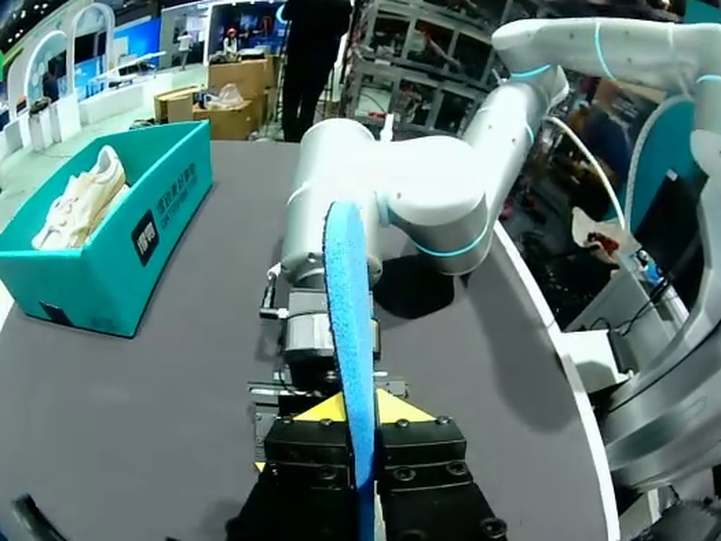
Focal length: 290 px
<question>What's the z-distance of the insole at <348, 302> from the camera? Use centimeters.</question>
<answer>8.6 centimeters.</answer>
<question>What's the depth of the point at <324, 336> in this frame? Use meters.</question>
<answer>0.170 meters.</answer>
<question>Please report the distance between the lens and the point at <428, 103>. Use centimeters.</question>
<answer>187.4 centimeters.</answer>
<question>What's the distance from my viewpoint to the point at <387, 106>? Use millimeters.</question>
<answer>2078 millimeters.</answer>
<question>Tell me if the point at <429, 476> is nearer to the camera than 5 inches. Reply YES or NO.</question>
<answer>YES.</answer>
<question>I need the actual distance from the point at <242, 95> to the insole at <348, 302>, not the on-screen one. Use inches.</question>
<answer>116.2 inches.</answer>
